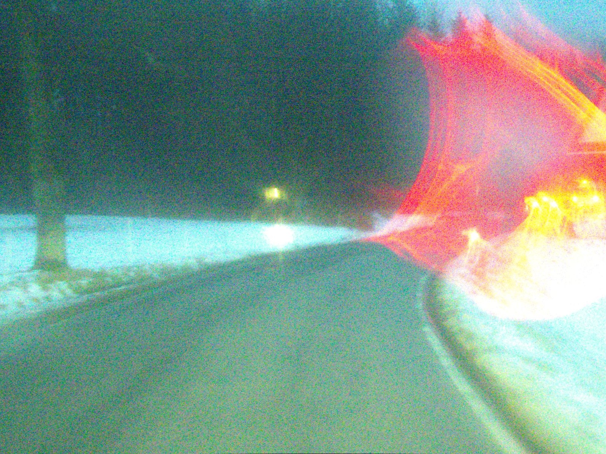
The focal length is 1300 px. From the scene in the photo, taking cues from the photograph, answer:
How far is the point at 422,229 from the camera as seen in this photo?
1024 centimetres

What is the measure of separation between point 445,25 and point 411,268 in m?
1.91

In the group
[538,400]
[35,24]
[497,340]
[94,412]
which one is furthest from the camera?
[35,24]

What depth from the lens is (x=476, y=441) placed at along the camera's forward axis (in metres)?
9.49

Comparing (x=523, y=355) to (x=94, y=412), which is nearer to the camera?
(x=94, y=412)

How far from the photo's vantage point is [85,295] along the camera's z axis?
25660 mm

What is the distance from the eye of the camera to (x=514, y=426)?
971 centimetres

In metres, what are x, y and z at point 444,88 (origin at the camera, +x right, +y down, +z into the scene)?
(1.09, -1.06, 9.94)

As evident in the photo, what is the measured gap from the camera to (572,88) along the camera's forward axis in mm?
9961

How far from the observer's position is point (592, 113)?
12075mm

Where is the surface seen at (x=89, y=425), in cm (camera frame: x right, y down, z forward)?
(-152, 140, 923)

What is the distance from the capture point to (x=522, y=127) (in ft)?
32.7

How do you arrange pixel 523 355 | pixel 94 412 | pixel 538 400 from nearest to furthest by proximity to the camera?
pixel 94 412 < pixel 538 400 < pixel 523 355

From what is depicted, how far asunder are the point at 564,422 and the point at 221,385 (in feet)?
10.1

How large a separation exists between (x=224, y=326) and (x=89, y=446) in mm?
8484

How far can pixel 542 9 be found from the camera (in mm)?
9872

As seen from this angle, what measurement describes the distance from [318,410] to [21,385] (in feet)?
10.3

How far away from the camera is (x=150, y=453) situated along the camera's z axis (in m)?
8.09

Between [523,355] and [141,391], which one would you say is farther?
[523,355]

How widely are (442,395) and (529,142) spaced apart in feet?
7.07

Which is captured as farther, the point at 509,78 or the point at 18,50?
the point at 18,50

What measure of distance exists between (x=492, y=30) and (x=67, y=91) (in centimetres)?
2138

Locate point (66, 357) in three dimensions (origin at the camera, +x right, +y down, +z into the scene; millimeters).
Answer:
(-2505, 1370, 13750)
